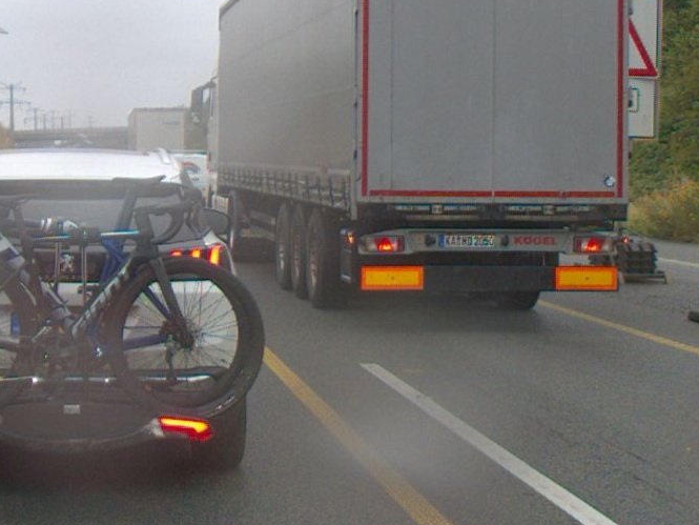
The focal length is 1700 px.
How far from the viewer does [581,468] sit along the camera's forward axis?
8.99 meters

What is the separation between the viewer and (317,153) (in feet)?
59.2

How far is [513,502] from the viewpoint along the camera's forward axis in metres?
7.99

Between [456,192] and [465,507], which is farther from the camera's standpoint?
[456,192]

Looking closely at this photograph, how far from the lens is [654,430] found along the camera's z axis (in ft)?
33.8

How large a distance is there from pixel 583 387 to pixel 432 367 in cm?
134

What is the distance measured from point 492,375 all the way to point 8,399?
19.6 ft

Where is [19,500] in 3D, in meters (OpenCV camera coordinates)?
(-1.37, 0.95, 7.01)

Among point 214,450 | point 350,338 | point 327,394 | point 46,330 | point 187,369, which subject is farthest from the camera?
point 350,338

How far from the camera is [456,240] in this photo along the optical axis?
15.6 metres

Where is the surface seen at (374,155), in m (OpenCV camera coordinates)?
(0.22, -0.91, 15.29)

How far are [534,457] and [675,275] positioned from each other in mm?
14383

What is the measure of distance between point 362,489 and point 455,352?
6804 millimetres

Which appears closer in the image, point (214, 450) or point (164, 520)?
point (164, 520)

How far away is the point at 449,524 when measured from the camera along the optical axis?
24.4 ft

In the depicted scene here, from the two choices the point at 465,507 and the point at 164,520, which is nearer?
the point at 164,520

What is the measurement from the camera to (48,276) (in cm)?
747

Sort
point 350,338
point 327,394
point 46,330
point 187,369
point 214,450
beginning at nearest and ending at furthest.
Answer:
point 46,330 → point 187,369 → point 214,450 → point 327,394 → point 350,338

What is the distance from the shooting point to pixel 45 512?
700cm

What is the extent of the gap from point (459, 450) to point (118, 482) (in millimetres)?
2709

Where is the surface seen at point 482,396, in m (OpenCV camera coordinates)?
(0.86, 0.83, 11.49)

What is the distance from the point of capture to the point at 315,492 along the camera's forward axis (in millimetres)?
8076

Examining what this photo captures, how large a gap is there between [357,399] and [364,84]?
468 centimetres
